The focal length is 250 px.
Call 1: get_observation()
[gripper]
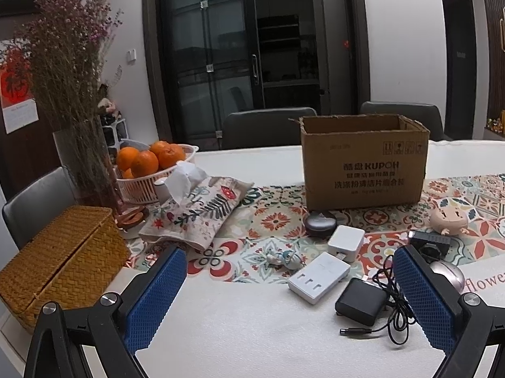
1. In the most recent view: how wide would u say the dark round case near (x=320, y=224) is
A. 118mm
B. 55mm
B.
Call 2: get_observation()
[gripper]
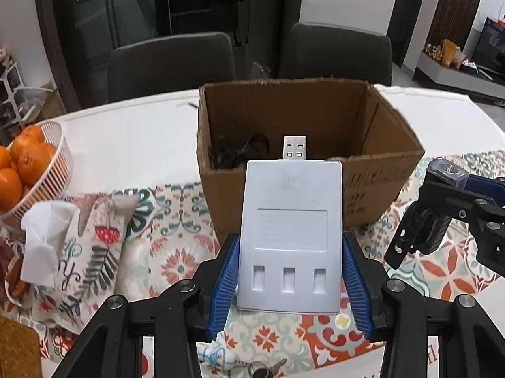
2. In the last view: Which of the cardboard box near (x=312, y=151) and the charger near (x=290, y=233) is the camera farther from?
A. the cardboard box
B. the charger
A.
